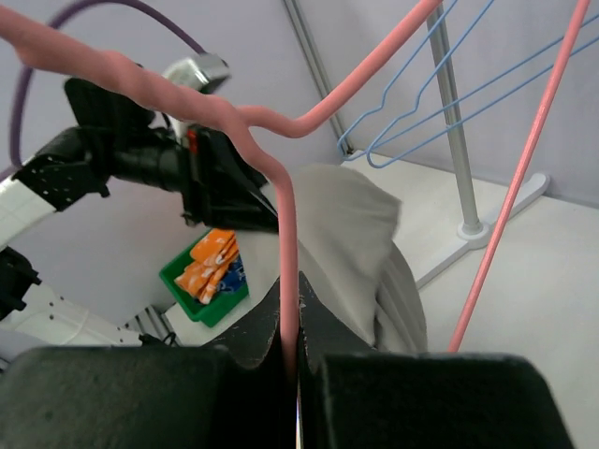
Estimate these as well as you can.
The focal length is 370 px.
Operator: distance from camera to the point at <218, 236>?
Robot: 86.5 centimeters or so.
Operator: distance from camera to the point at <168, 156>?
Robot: 35.1 centimeters or so.
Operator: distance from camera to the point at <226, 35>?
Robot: 83.7 centimeters or so.
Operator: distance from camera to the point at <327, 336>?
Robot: 8.5 centimeters or so.
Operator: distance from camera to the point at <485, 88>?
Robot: 67.2 centimeters or so.
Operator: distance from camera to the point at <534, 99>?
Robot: 61.8 centimeters or so.
